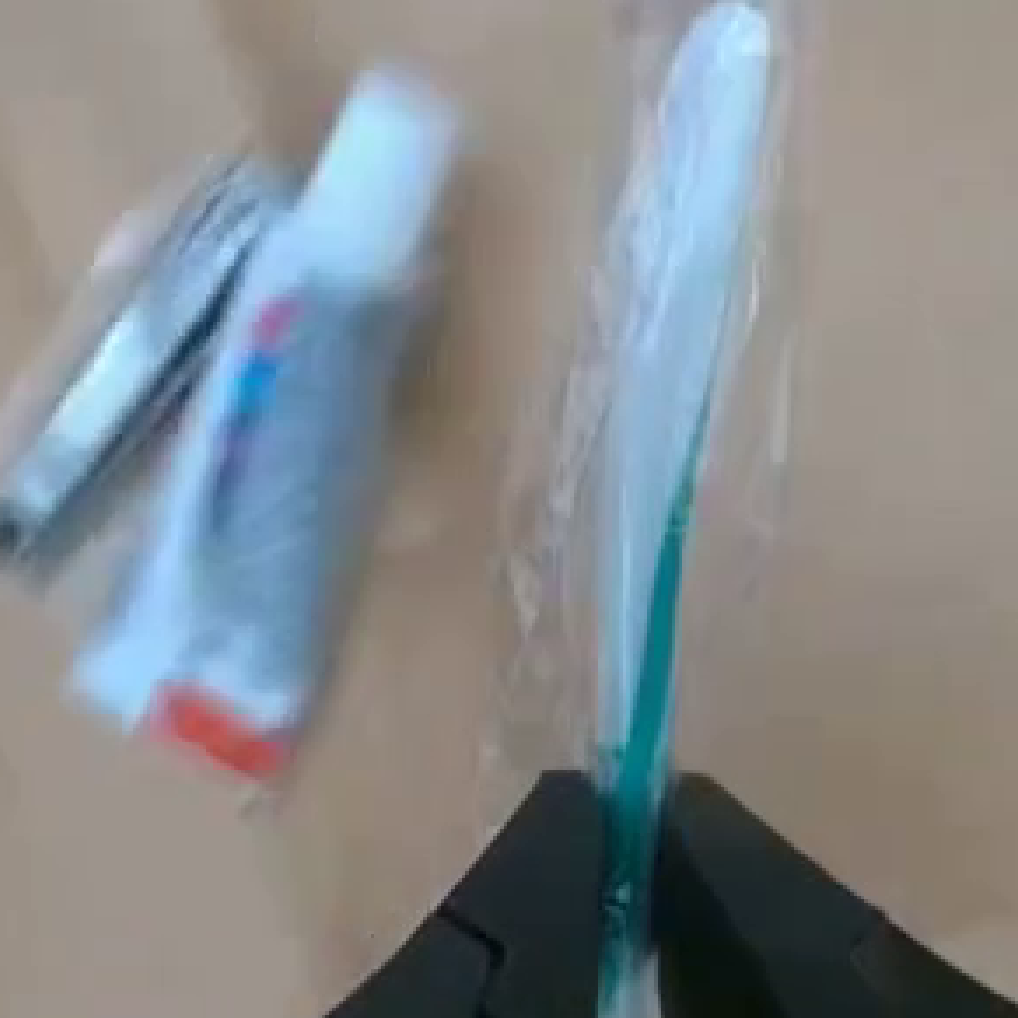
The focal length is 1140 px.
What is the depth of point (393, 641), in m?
0.17
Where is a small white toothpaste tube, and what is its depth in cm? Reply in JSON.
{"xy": [204, 662], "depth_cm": 16.9}
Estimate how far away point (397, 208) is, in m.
0.15
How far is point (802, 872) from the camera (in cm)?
8.3
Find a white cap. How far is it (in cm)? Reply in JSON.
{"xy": [369, 208], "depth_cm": 15.2}
